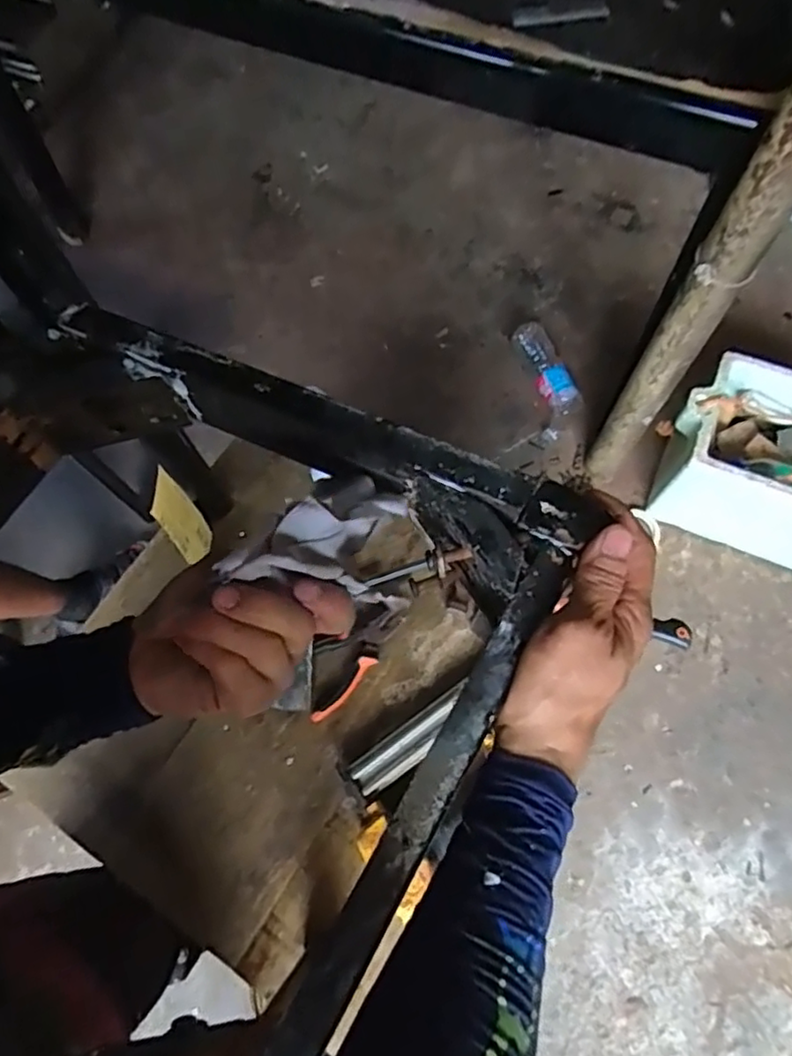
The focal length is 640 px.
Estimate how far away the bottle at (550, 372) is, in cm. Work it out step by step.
Opposite edges: (522, 324), (568, 409)
Physical size ~ 21.8 cm
Size in the image = sqrt((568 - 522)**2 + (409 - 324)**2) = 97 px
Depth = focal length * physical size / size in the image = 640 * 21.8 / 97 = 143.8 cm
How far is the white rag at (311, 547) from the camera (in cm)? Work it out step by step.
Opposite edges: (215, 570), (406, 506)
Physical size ~ 11.5 cm
Size in the image = sqrt((406 - 215)**2 + (570 - 506)**2) = 201 px
Depth = focal length * physical size / size in the image = 640 * 11.5 / 201 = 36.6 cm
